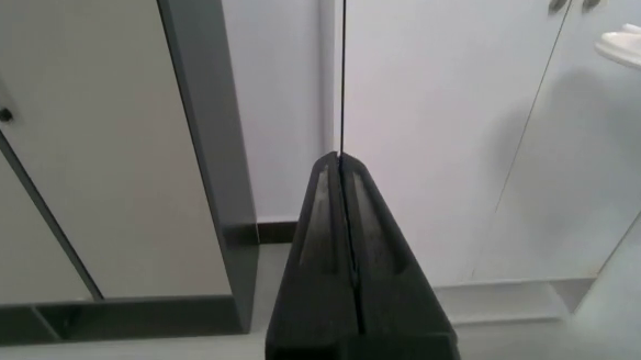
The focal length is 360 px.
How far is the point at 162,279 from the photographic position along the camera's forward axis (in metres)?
0.693

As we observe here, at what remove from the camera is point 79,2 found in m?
0.396

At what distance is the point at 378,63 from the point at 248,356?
0.679m

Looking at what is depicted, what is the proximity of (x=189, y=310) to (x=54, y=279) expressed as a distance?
0.884 feet

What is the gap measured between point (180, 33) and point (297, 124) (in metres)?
0.435

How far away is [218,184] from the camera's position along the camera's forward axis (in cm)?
61.6

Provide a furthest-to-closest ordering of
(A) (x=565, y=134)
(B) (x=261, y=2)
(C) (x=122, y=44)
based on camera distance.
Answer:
(B) (x=261, y=2)
(A) (x=565, y=134)
(C) (x=122, y=44)

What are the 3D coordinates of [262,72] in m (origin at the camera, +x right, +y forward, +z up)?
(-0.128, 0.785, 0.236)

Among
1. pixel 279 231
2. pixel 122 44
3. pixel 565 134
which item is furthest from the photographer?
pixel 279 231

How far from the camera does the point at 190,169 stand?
54.1 centimetres

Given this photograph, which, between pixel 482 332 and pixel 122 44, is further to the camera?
pixel 482 332

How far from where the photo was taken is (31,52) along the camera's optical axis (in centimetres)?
42.4

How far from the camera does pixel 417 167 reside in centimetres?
57.3

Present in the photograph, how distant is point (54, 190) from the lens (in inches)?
21.60

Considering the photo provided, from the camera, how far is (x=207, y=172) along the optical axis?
55.0 centimetres

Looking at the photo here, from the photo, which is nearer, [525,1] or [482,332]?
[525,1]

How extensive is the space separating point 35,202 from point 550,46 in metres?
0.795

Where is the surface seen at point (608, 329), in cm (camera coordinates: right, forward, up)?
(69.1, 87.3, -36.0)

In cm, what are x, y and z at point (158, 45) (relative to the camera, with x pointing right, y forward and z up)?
(-19.8, 42.9, 16.4)

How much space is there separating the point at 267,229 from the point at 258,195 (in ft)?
0.373

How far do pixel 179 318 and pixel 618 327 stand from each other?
104.3cm

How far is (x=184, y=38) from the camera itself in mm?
461

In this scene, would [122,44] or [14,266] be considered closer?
[122,44]
